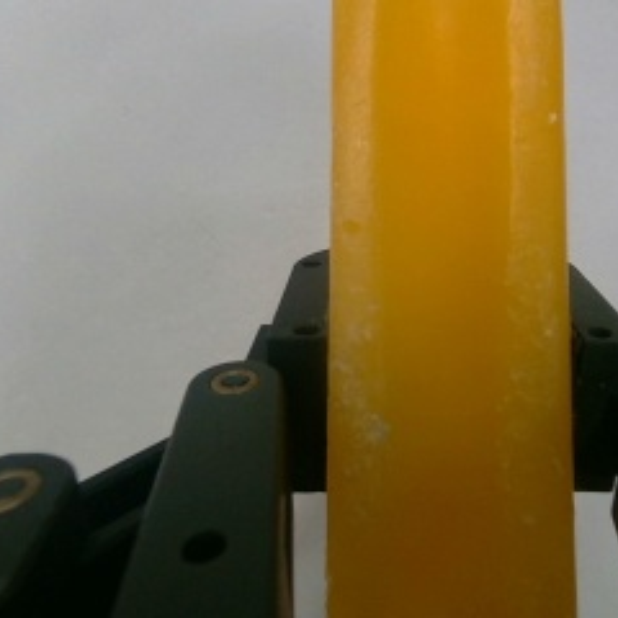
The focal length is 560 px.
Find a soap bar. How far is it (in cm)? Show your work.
Pixel: (449, 482)
Endpoints: (330, 309), (567, 309)
Size in the image = 567 - 330 = 237 px
True size: about 3.3 cm
Distance = focal length * true size / size in the image = 560 * 3.3 / 237 = 7.8 cm
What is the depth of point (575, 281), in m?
0.10
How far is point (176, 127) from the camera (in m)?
0.18
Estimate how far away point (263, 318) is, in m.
0.17
